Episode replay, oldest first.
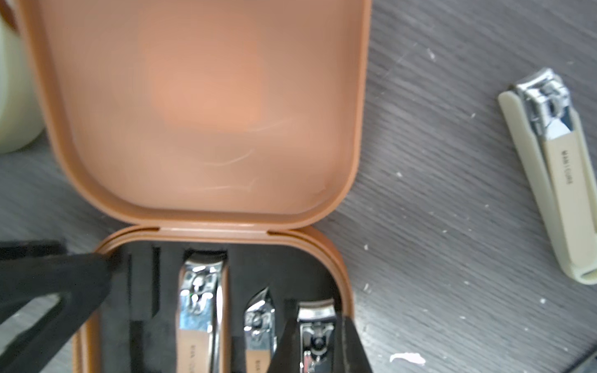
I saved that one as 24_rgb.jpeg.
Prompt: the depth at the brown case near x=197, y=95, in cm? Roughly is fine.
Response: 9 centimetres

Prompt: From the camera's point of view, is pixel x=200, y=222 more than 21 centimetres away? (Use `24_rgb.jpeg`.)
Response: no

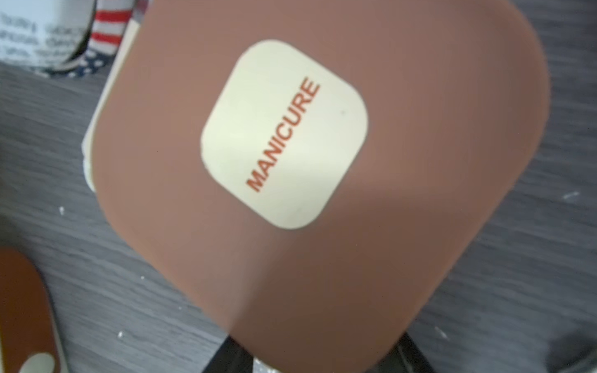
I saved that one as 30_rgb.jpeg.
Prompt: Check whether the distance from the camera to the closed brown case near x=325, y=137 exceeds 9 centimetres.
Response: no

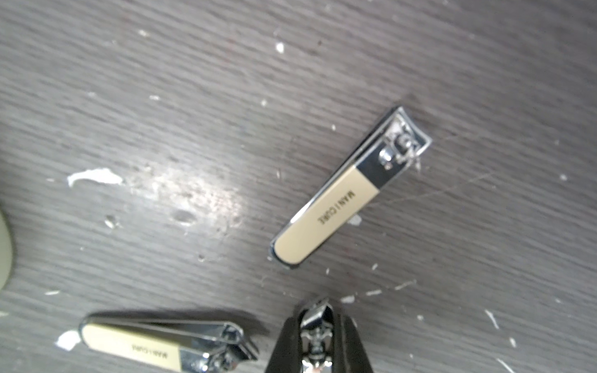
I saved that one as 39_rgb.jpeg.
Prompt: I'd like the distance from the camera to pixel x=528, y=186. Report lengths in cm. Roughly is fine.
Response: 8 centimetres

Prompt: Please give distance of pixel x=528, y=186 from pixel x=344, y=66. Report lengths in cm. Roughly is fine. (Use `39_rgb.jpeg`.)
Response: 6 centimetres

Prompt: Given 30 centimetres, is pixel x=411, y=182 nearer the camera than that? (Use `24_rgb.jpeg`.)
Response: yes

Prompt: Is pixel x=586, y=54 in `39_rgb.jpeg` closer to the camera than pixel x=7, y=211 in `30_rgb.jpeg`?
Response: yes

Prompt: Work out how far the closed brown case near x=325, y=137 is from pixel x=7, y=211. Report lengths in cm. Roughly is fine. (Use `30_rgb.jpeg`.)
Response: 16 centimetres

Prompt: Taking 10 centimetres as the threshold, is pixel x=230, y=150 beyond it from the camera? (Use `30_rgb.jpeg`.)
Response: no

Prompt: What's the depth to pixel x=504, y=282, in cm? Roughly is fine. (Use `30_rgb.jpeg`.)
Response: 8 centimetres

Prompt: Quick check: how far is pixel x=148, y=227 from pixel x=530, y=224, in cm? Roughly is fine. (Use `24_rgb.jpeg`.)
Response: 16 centimetres

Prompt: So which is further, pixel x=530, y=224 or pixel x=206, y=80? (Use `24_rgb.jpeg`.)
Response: pixel x=530, y=224

